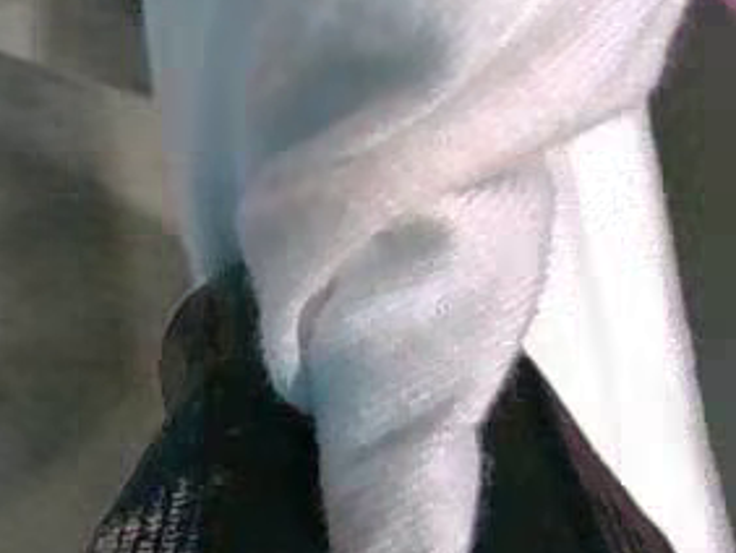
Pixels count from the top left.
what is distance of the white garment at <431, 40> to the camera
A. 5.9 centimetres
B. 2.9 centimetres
A
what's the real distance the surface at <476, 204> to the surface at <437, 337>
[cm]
0.8 centimetres.
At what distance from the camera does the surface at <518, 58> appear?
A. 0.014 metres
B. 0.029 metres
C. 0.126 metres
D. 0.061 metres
D
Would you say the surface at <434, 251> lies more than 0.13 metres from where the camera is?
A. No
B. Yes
A
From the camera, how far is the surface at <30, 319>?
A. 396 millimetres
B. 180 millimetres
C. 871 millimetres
C
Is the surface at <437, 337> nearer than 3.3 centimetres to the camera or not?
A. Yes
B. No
B
